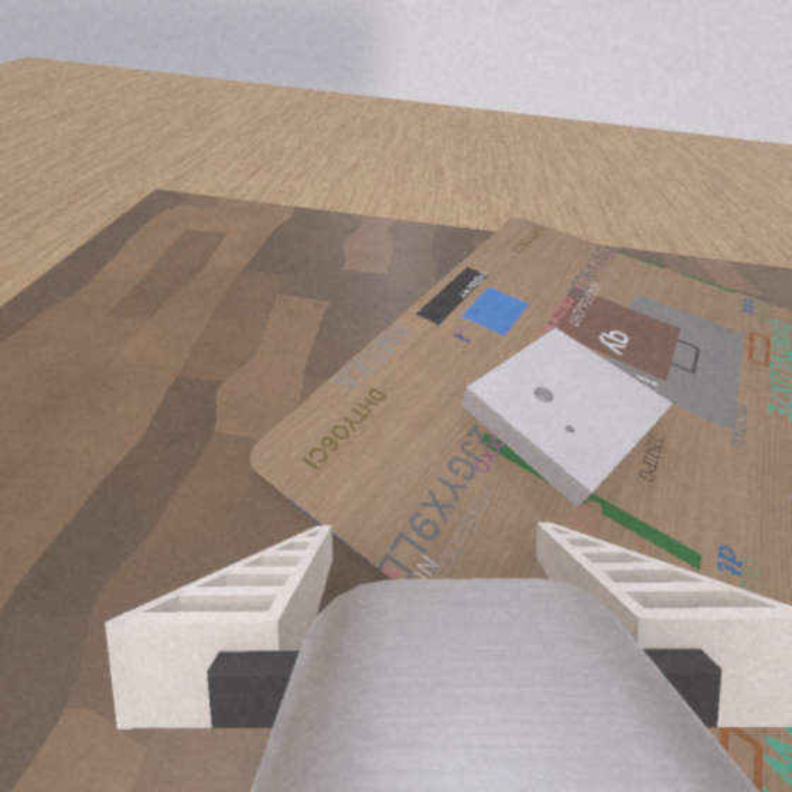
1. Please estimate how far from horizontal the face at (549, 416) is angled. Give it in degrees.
0°
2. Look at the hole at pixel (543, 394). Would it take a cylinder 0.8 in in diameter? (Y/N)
N
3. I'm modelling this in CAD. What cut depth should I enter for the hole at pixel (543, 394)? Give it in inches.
0.3 in
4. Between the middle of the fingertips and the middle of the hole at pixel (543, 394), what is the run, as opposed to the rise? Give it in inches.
4.6 in
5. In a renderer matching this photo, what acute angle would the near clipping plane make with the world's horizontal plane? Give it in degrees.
39°
